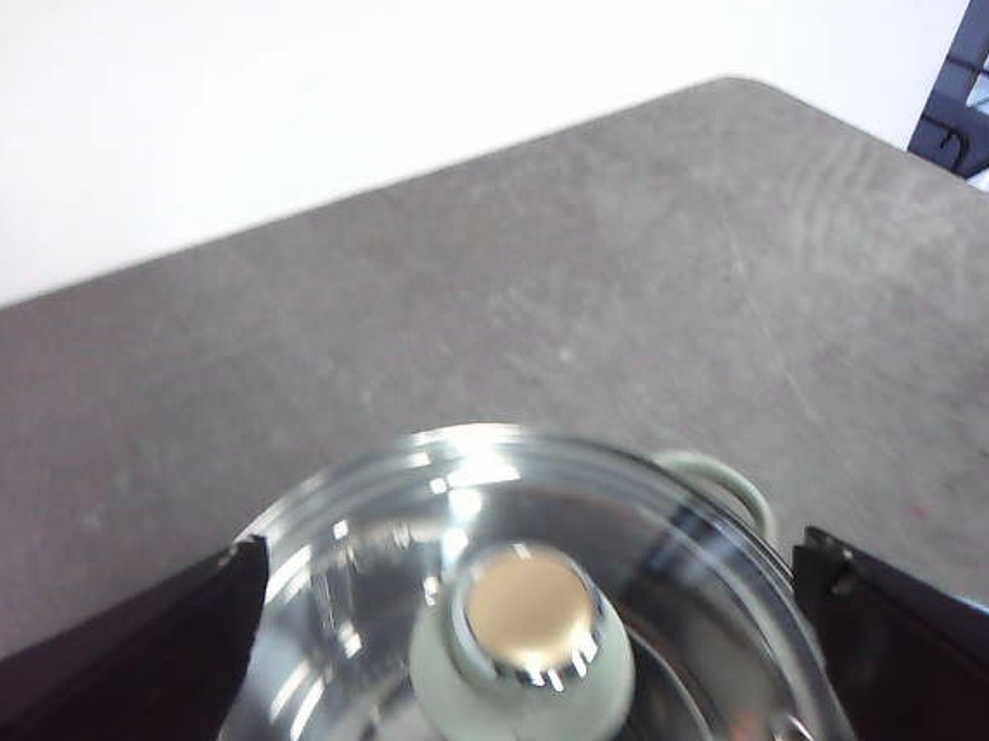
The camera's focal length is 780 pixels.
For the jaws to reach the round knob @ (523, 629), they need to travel 0 centimeters to the left, 8 centimeters down and 8 centimeters forward.
